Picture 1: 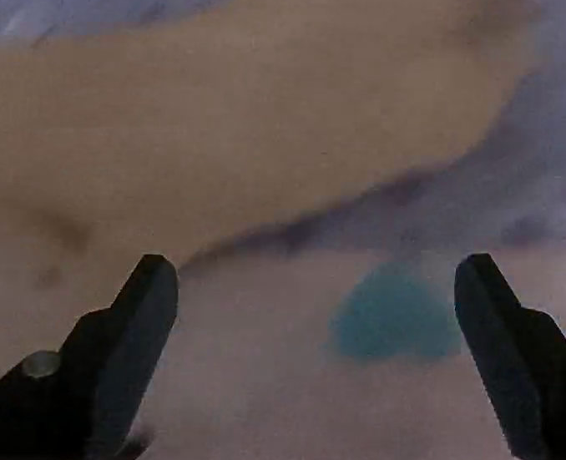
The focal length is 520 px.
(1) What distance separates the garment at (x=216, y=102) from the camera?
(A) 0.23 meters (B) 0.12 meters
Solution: A
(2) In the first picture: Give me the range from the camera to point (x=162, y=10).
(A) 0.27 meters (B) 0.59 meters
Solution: A
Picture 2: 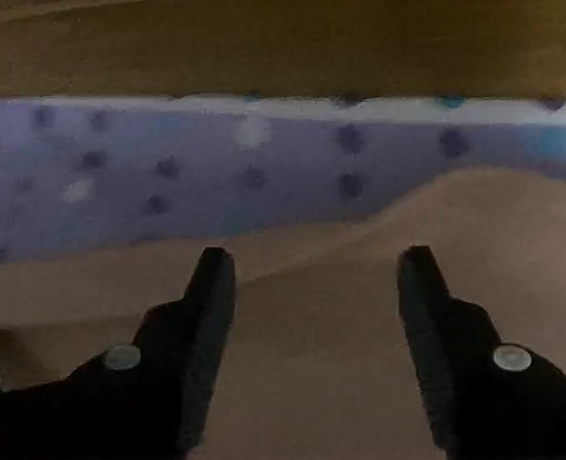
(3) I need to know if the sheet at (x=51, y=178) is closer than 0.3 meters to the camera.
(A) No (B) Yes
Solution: B
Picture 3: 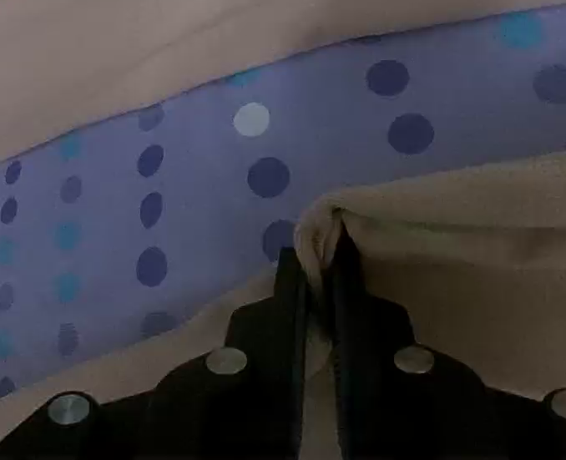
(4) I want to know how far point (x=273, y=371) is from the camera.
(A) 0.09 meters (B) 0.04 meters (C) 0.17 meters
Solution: A
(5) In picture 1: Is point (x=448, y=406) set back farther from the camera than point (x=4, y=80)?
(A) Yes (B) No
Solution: B
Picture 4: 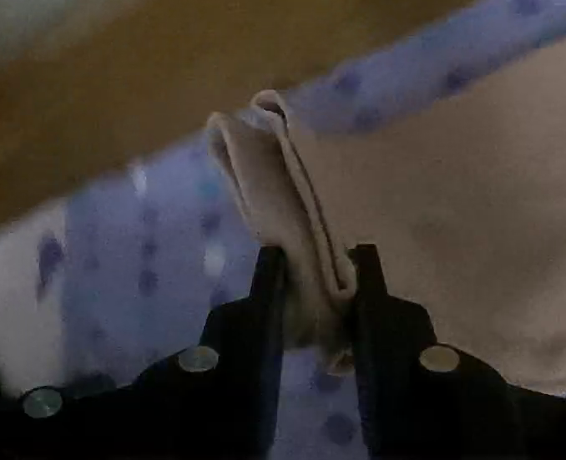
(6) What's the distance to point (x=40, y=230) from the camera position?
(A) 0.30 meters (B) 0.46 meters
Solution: A
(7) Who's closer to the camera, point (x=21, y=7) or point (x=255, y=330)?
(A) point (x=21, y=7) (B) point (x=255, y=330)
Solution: B
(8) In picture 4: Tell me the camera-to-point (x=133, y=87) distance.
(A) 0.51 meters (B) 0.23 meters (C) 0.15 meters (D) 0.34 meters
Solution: B
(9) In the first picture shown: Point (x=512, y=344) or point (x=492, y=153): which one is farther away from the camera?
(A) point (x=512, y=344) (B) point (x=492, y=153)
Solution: B
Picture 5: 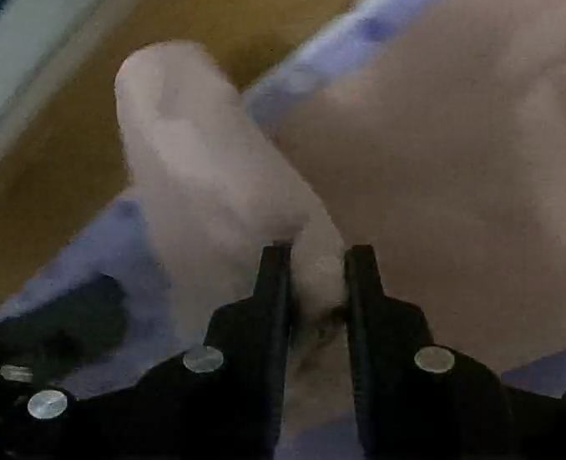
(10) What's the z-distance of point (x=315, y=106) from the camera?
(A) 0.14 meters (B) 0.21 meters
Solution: B
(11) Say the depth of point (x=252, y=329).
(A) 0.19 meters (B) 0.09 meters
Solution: B
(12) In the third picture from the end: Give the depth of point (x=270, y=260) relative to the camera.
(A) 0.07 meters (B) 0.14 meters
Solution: B
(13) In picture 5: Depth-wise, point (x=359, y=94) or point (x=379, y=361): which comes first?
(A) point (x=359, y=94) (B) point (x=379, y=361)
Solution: B
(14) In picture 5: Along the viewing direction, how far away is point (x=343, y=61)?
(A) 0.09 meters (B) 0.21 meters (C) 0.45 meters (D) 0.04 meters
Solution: B
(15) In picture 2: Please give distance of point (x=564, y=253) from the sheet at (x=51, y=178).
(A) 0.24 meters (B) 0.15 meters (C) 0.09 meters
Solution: A
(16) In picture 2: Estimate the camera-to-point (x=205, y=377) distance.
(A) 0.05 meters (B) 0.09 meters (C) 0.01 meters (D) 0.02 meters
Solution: B
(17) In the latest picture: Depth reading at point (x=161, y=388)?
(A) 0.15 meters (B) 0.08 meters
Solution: B
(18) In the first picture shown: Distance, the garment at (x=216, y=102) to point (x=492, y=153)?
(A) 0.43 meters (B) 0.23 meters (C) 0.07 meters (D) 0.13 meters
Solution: D
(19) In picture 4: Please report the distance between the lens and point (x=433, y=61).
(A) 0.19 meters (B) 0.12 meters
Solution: A
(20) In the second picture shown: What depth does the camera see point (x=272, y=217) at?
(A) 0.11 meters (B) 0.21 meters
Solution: B
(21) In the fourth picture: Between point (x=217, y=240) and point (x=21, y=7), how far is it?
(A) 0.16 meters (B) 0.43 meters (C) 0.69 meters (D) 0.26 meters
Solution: D
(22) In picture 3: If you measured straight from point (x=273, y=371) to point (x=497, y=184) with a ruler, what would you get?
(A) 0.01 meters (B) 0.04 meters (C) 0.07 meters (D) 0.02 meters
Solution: C
